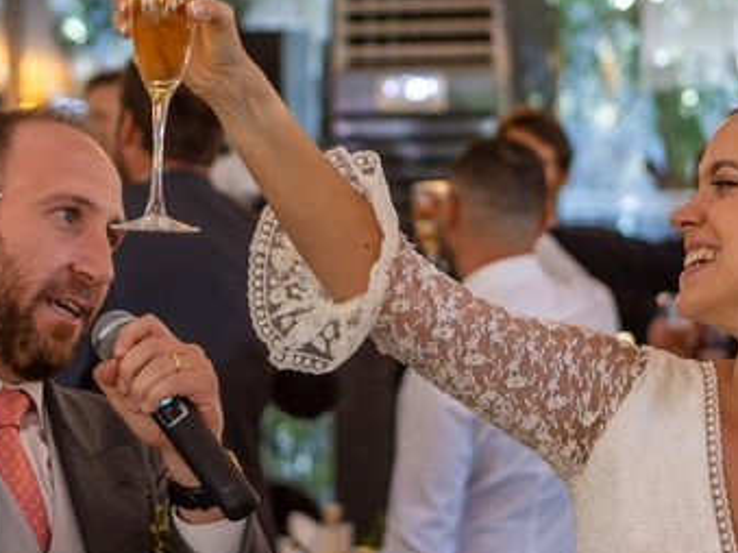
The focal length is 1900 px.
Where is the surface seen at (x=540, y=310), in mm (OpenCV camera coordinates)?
(352, 69, 3881)

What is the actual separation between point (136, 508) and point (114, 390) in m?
0.25

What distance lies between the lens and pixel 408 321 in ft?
6.32

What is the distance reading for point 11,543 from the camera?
2.03 meters

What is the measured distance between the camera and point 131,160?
3.59 metres

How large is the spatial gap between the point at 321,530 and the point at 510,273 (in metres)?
0.78

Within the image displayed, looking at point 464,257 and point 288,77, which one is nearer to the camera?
point 464,257

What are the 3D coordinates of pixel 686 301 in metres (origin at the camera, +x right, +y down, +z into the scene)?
(0.34, 0.03, 2.06)

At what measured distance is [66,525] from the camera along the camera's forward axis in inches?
82.2

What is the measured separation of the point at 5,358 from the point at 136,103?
4.75 ft

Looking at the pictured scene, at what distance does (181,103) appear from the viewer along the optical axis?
11.4 ft

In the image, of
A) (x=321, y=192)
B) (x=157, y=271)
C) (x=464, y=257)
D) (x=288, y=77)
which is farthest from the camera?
(x=288, y=77)

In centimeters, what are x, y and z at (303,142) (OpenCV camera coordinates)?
(-6, -13, 189)

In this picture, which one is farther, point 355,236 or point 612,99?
point 612,99

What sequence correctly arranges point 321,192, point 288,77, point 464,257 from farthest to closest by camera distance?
1. point 288,77
2. point 464,257
3. point 321,192

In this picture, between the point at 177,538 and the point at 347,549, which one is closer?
the point at 177,538

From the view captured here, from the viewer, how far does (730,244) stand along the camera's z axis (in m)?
2.06

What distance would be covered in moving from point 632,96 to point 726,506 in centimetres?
609

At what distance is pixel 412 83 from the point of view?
7.57 metres

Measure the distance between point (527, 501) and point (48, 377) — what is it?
1.84 metres

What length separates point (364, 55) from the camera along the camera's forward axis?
7.66 metres

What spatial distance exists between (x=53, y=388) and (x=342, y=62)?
551 centimetres

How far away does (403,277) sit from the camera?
192 cm
